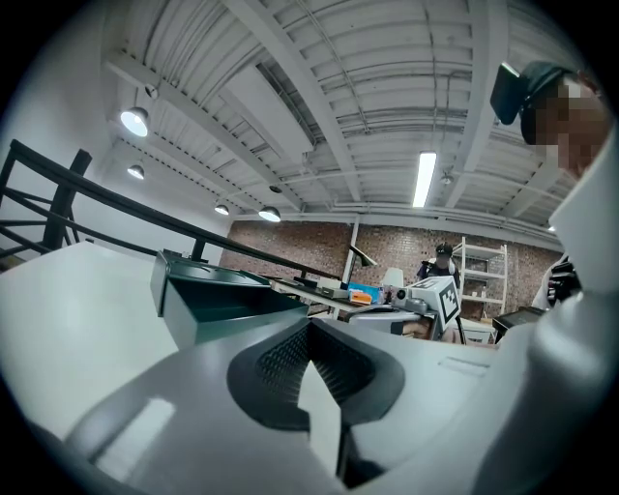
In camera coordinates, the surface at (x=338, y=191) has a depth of 3.363 metres.
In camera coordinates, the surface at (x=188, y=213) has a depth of 4.003 metres.
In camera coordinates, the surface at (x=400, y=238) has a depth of 2.901 metres.
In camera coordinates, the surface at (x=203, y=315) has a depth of 0.219 metres.
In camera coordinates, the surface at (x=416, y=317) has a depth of 0.179 metres.
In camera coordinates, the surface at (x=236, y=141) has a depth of 2.344 metres.
